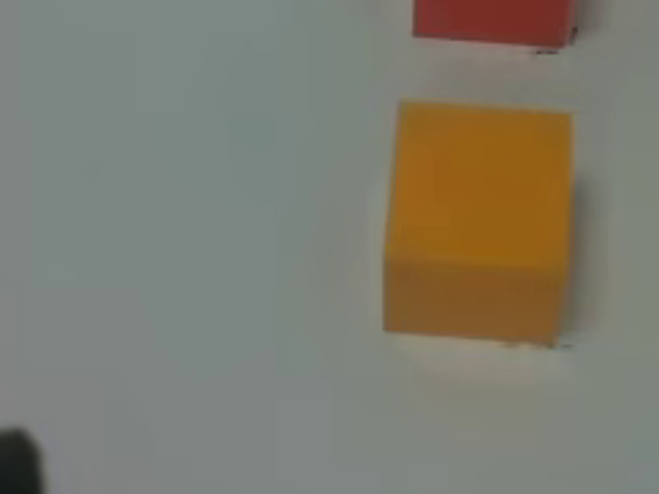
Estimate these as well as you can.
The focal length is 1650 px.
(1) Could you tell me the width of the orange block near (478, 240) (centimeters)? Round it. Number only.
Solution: 4
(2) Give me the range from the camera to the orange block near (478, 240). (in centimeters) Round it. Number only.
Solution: 36
